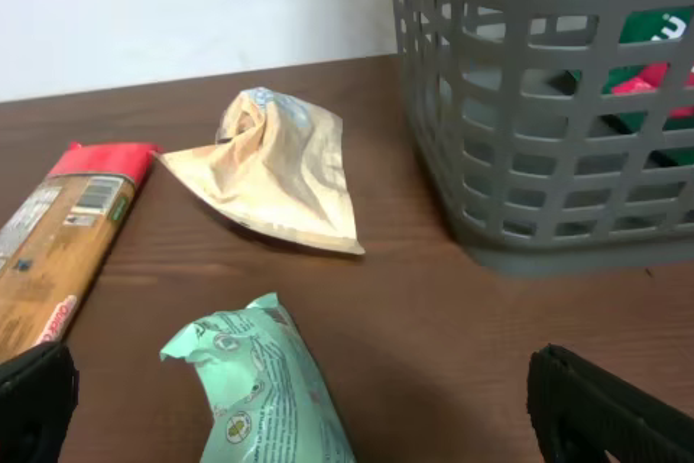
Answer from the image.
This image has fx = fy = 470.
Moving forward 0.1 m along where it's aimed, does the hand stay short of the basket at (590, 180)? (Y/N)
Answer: Y.
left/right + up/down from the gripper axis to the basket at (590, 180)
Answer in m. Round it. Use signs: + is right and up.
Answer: [0.15, -0.02]
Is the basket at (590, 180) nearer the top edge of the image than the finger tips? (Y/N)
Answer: Y.
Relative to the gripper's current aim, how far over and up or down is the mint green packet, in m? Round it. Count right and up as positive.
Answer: [-0.01, -0.10]
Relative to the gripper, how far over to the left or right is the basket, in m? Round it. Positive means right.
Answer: 0.15
